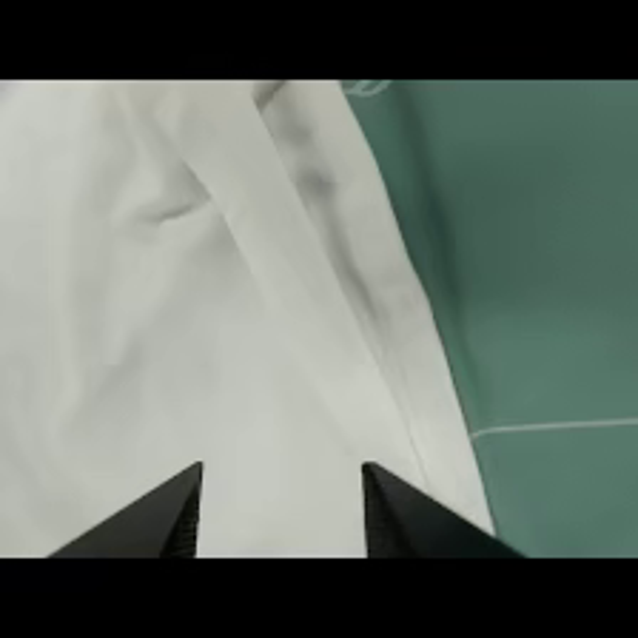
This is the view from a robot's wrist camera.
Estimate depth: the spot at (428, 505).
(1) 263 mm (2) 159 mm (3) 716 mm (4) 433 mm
2

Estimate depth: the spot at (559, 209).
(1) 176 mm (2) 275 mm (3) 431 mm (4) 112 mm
1

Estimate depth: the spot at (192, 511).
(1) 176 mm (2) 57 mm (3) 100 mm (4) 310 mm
1

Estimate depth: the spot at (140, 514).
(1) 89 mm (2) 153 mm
2

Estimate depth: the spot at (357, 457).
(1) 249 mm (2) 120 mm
1

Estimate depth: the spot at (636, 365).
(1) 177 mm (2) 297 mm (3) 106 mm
1

